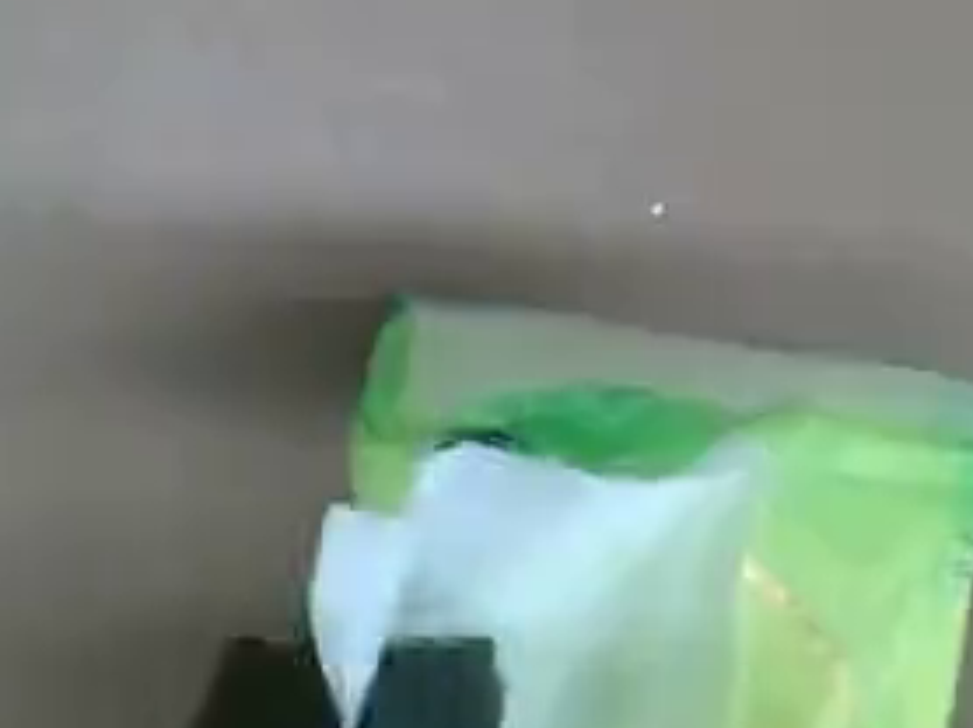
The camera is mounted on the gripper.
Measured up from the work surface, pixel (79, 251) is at 0.0 cm.
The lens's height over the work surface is 23.7 cm.
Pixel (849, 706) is 6.7 cm above the work surface.
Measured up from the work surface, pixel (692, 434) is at 6.4 cm.
